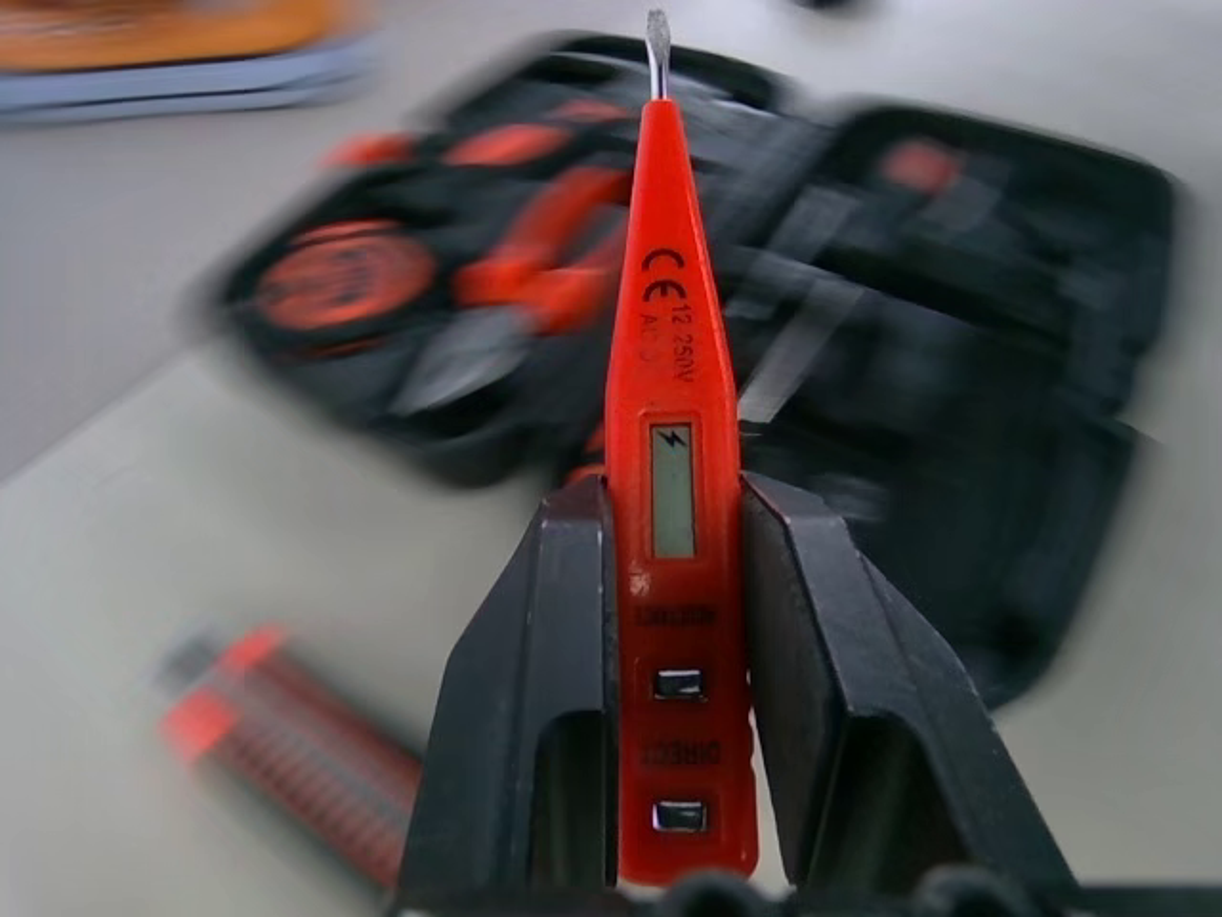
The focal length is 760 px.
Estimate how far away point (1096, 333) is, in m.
0.253
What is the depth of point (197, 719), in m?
0.193
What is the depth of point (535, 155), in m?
0.320
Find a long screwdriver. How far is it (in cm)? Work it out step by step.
Position in the image: (673, 415)
Opposite edges: (608, 449), (738, 445)
Apparent size = sqrt((738 - 608)**2 + (449 - 445)**2) = 130 px
Actual size ~ 1.6 cm
Depth = focal length * actual size / apparent size = 760 * 1.6 / 130 = 9.4 cm
